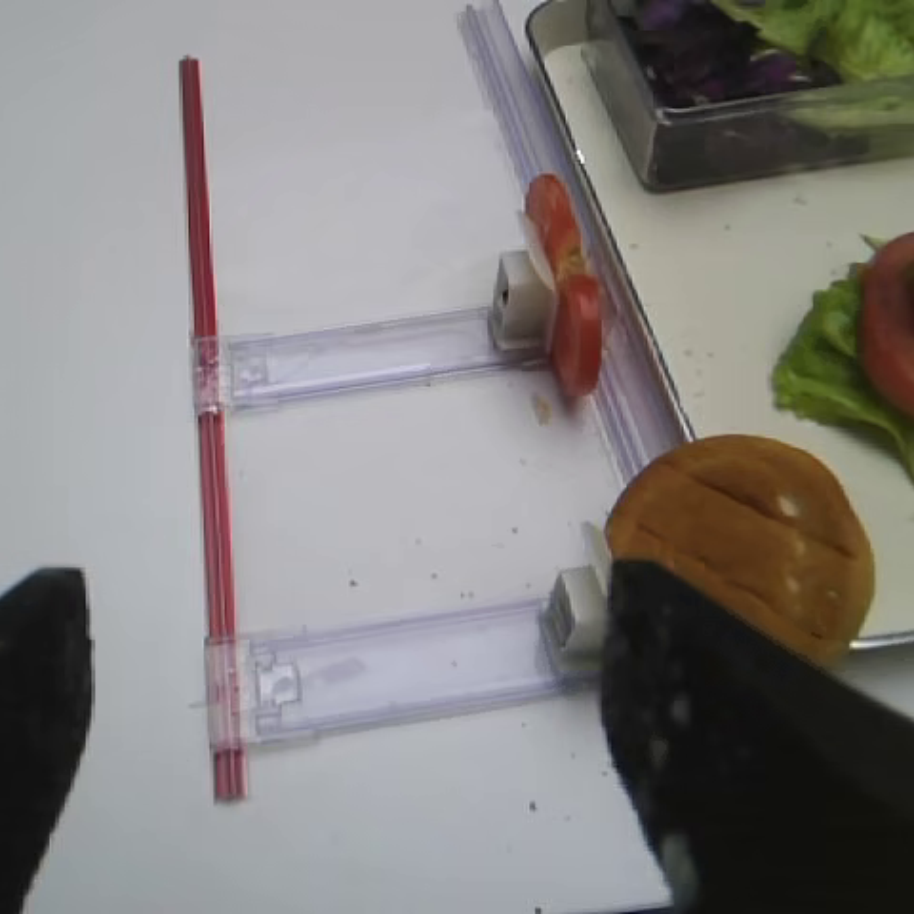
The lettuce at 819,379: still ahead of the fingertips after they advance 0.2 m in the direction they face?
=> yes
How far are the pincers' tips from the red strip? No need to be exact.
=> about 0.26 m
Would you say the tomato slice at 903,360 is less than 0.61 m from the gripper's fingertips?
=> yes
Which direction and how far sideways to align the fingertips with the lettuce at 819,379? No need to be exact.
=> right 0.19 m
